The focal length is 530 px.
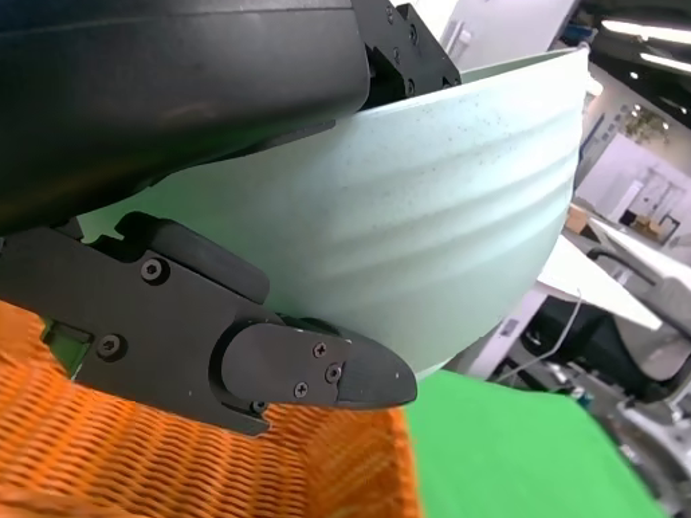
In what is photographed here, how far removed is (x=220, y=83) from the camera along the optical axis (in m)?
0.08

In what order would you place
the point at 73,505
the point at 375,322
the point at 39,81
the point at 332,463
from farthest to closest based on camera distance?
the point at 332,463
the point at 73,505
the point at 375,322
the point at 39,81

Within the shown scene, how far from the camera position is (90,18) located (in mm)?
68

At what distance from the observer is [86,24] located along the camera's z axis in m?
0.07

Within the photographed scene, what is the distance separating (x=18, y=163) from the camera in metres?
0.07

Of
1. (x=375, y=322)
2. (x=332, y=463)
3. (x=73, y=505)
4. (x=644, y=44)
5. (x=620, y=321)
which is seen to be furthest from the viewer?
(x=644, y=44)

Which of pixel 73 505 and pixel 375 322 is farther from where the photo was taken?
pixel 73 505

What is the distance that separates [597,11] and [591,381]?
5226mm

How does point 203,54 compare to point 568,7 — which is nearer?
point 203,54

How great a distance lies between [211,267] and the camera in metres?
0.10

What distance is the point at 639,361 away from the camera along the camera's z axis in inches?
62.48

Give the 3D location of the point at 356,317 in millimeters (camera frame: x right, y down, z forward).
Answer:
(3, 16, 141)

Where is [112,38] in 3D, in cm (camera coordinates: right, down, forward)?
(-3.0, -2.9, 6.9)

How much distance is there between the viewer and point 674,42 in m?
5.06

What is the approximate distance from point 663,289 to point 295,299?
1.87m

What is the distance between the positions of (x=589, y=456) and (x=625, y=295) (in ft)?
2.52

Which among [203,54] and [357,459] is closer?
[203,54]

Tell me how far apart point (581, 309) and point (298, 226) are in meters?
1.70

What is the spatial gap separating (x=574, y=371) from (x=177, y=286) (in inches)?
72.54

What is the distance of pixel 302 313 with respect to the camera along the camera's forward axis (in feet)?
0.45

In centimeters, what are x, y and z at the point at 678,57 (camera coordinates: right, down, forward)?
(343.0, -208.4, 510.3)

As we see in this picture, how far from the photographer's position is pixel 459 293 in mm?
150

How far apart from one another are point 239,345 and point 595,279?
1281 millimetres
